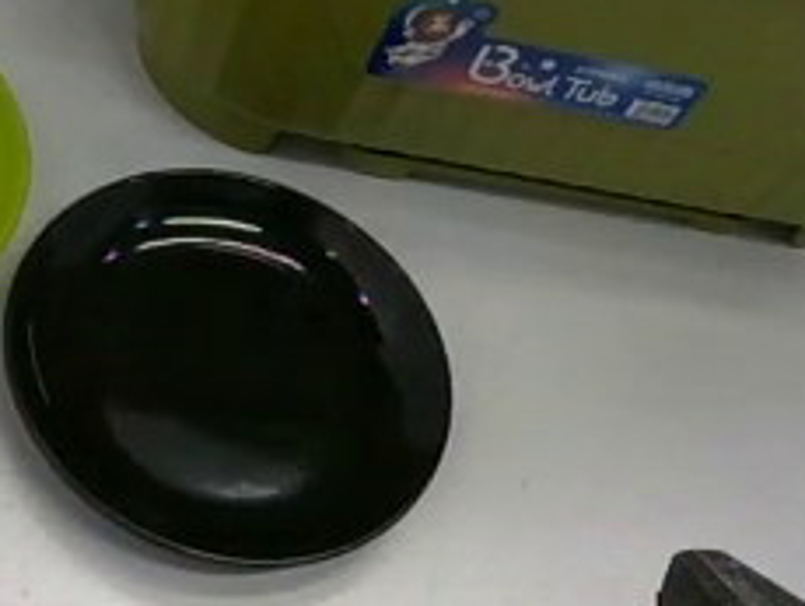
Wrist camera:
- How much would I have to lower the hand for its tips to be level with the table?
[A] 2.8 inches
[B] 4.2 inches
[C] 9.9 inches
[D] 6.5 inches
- C
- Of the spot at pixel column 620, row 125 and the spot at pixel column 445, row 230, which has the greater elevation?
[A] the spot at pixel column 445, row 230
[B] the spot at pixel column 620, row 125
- B
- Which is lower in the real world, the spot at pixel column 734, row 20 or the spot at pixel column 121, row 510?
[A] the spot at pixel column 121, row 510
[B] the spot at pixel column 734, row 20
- A
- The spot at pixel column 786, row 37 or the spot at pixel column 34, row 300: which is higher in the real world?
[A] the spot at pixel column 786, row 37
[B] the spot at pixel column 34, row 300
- A
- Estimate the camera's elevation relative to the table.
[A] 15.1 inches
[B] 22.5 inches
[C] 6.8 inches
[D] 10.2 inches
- A
